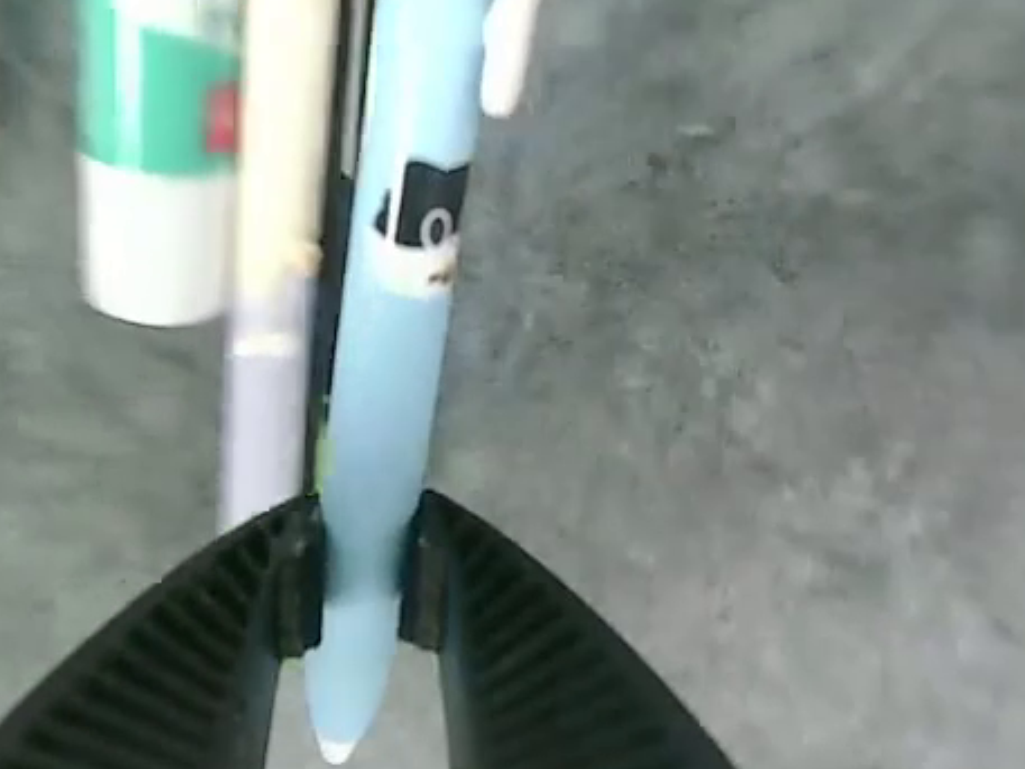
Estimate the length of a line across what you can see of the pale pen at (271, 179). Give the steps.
Physical size ≈ 1.2 cm
Edges: (238, 177), (323, 183)
Apparent size = √((323 − 238)² + (183 − 177)²) = 85 px
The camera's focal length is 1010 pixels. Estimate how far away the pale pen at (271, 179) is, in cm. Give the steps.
Distance from the camera = focal length × physical size / apparent size = 1010 × 1.2 / 85 = 14.3 cm
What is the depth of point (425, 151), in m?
0.109
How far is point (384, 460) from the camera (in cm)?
12.7
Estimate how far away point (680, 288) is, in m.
0.155
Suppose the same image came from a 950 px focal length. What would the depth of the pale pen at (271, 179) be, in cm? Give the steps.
Distance from the camera = focal length × physical size / apparent size = 950 × 1.2 / 85 = 13.4 cm
